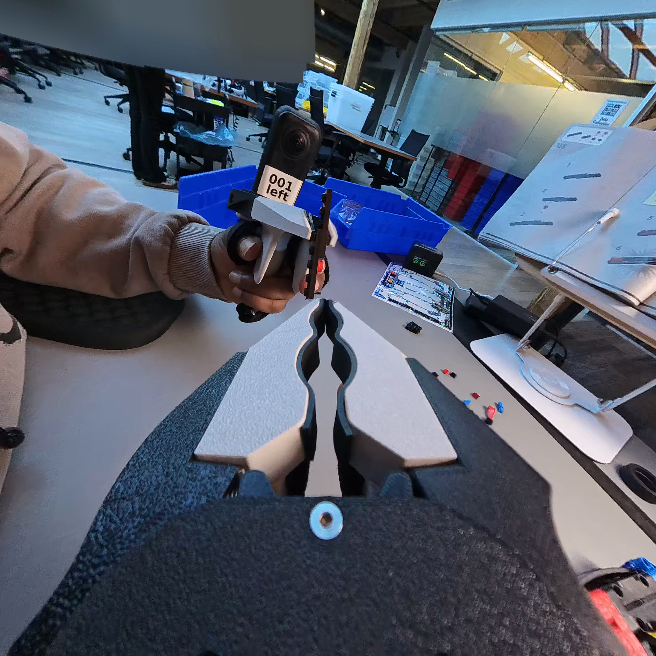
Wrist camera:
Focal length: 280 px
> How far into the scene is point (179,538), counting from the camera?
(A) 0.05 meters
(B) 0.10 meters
A
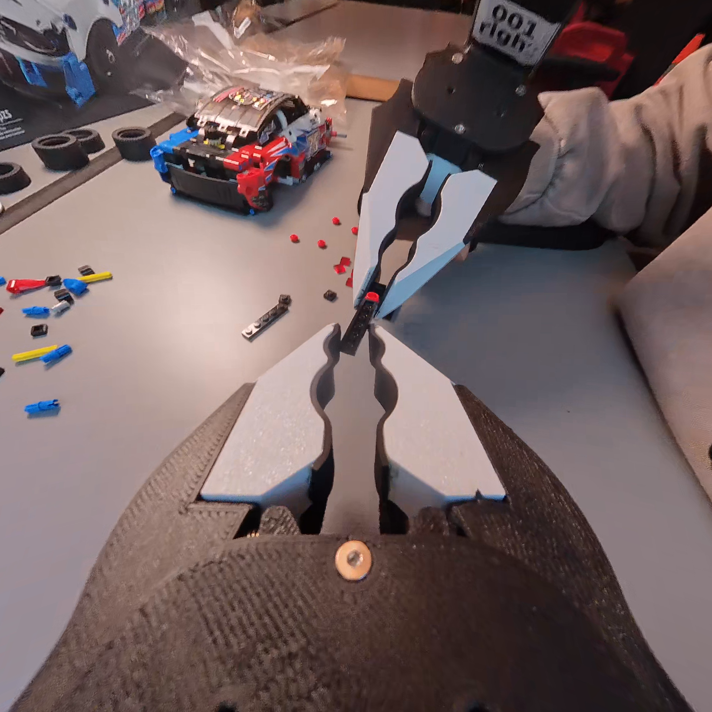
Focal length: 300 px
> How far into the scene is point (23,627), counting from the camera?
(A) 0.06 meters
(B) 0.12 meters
B
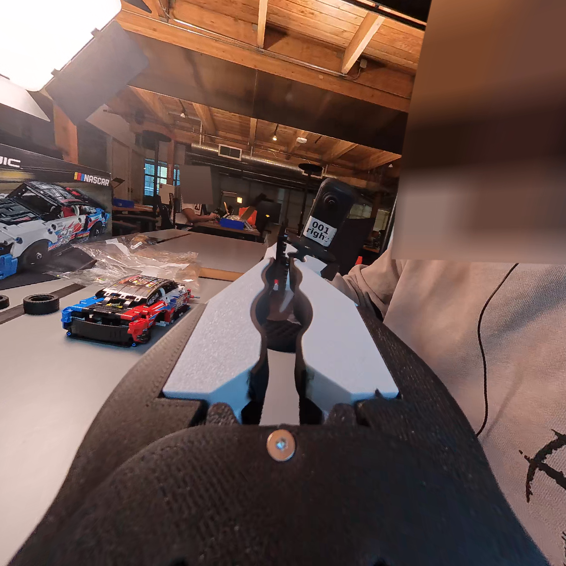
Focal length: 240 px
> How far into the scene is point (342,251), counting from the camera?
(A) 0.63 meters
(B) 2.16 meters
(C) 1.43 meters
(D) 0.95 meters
C
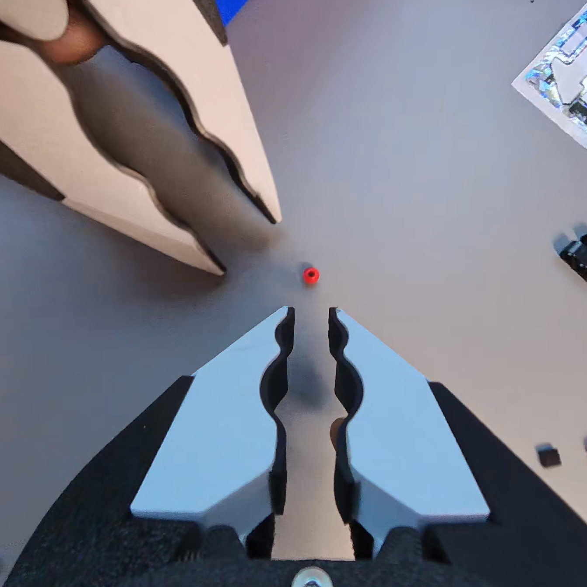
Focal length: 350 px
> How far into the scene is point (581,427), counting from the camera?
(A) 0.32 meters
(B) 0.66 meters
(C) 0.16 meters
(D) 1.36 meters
C
